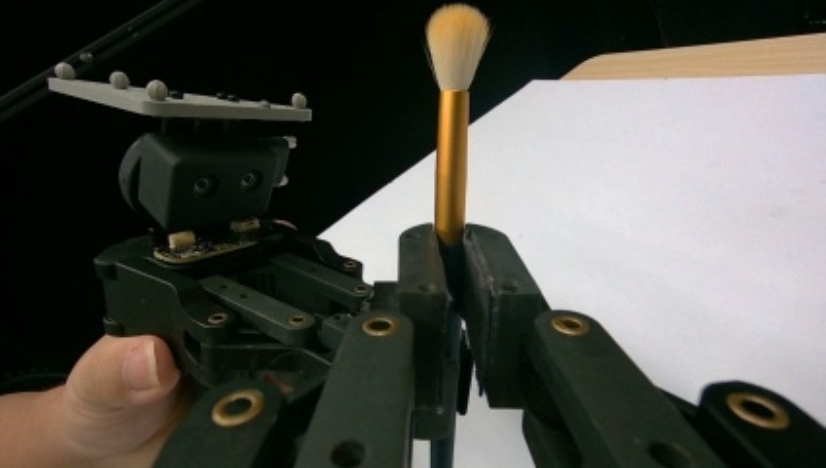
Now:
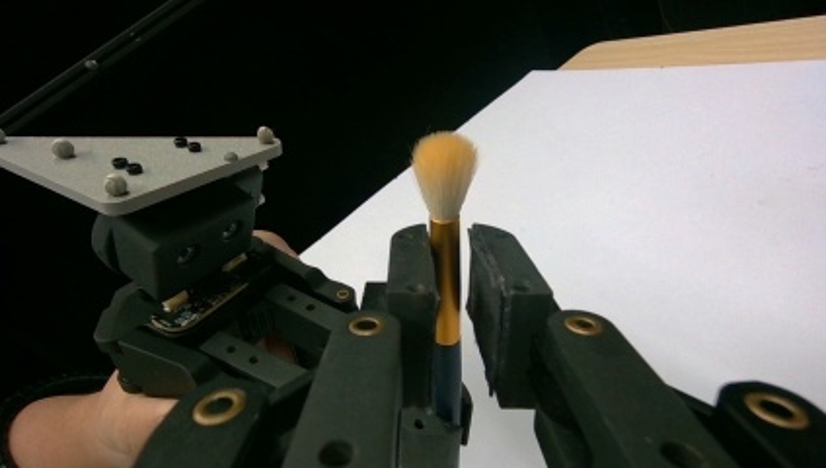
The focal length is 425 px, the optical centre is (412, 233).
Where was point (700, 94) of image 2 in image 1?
[705, 105]
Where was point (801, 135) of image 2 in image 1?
[812, 148]
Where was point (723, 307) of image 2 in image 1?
[733, 323]
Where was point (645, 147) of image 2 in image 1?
[649, 156]
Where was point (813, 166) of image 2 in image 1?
[825, 180]
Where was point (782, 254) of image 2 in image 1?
[794, 269]
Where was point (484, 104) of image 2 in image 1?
[482, 114]
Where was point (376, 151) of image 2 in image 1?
[373, 156]
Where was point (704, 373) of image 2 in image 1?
hidden
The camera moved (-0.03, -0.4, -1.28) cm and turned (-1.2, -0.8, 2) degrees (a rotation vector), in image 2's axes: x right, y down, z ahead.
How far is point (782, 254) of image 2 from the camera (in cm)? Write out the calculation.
Same point in image 1: (794, 269)
Lens distortion: small
With the camera's turn undone = (794, 269) rotated by (1.2, 0.8, -2) degrees = (805, 247)
Shift in x = 805 - 782 = 23 px
Pixels from centre = 805 - 412 = 393 px
Depth = (focal length × move right - pixels from centre × move ahead) / shift = (425 × (-0.03) - 393 × (-1.28)) / 23 = (-12.75 - (-503.04)) / 23 = 490.29 / 23 = 21.3 cm
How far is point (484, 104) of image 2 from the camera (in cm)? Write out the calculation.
Same point in image 1: (482, 114)
Lens distortion: small
With the camera's turn undone = (482, 114) rotated by (1.2, 0.8, -2) degrees = (484, 102)
Shift in y = 102 - 104 = -2 px, too small to triangulate
Depth by eye ≈ 139.0 cm
